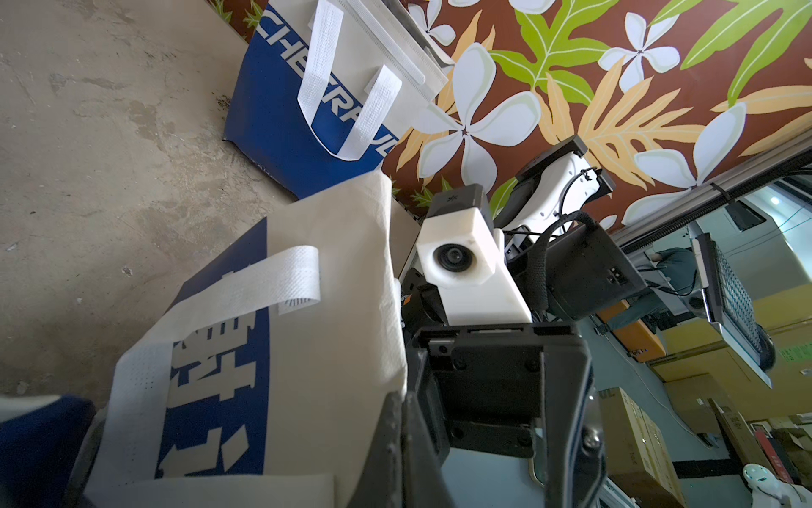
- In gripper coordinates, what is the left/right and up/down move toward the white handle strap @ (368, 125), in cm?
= left: 3.9 / up: 6.0
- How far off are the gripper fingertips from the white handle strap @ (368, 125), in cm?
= 28.9
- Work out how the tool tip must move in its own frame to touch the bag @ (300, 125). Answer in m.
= left: 0.126 / up: 0.057 / forward: 0.315
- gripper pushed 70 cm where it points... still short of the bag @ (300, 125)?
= Nope
